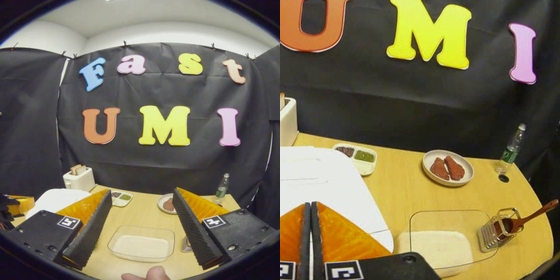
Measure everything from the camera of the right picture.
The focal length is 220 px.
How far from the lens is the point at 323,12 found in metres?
0.575

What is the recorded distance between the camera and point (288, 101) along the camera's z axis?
562mm

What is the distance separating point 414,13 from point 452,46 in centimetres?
20.1

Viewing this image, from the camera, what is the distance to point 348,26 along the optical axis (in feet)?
2.069

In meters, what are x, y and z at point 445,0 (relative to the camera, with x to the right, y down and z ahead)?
(0.173, -0.579, 0.683)

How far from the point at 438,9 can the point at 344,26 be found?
378 mm

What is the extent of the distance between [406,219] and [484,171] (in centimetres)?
43.0

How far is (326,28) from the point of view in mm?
607

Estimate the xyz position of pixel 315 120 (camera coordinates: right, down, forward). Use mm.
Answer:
(-399, -86, 745)

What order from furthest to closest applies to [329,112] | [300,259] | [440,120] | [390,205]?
[440,120] → [329,112] → [390,205] → [300,259]

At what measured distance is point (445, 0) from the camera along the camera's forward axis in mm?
682

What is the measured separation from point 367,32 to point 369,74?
0.176 m

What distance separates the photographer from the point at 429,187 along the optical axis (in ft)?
2.092

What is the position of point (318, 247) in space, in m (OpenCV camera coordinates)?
(-0.041, 0.063, 0.086)

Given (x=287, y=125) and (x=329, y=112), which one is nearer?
(x=287, y=125)

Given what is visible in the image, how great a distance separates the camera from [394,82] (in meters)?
0.777

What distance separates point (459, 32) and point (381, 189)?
694 mm

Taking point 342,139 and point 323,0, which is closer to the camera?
point 323,0

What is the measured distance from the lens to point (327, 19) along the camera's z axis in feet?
1.941

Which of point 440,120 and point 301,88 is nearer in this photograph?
point 301,88

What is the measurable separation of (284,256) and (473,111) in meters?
0.900

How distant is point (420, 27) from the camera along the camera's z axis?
2.325 ft

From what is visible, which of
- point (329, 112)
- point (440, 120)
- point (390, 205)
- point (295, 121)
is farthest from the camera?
point (440, 120)
